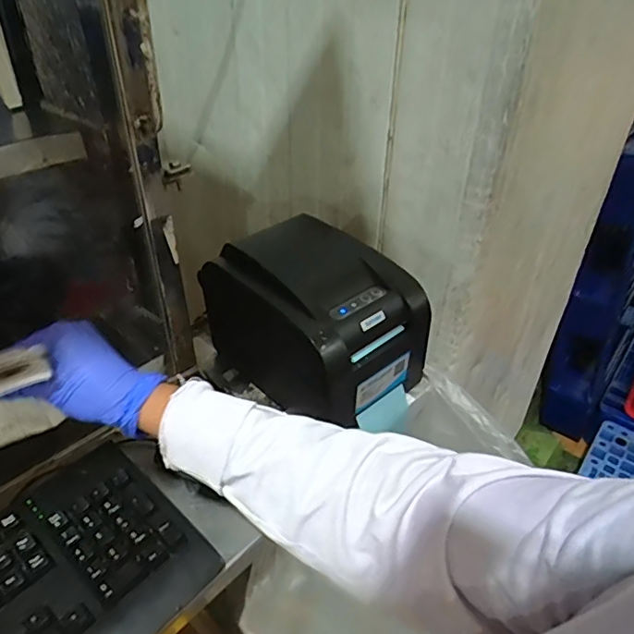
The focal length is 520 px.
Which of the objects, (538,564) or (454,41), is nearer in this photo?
(538,564)

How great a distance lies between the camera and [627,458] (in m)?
1.596

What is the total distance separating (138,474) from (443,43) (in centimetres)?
52.6

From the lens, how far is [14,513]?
438mm

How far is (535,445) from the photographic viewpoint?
5.186ft

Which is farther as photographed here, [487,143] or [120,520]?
[487,143]

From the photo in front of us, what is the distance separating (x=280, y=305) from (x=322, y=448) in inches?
6.35

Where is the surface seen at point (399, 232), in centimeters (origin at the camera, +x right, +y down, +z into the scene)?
(10.9, -11.2, 69.3)

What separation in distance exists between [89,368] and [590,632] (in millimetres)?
343

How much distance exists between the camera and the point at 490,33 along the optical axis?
0.514 m

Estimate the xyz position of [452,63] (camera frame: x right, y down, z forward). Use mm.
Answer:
(142, -267, 552)

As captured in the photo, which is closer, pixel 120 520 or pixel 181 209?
pixel 120 520

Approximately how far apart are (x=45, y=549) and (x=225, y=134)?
638 mm

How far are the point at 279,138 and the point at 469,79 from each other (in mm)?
297

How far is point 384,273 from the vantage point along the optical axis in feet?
1.795

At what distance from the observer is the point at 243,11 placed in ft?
2.268

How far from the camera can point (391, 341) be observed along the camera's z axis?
1.736 feet

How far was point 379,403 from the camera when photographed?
1.823ft

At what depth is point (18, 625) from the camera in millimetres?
379

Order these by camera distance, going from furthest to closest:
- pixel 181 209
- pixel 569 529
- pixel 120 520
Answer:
pixel 181 209 > pixel 120 520 > pixel 569 529

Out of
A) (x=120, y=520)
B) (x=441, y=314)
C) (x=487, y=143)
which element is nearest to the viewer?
(x=120, y=520)

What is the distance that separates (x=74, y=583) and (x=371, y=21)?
0.611 meters

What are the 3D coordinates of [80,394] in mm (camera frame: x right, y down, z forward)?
(-173, 57, 384)
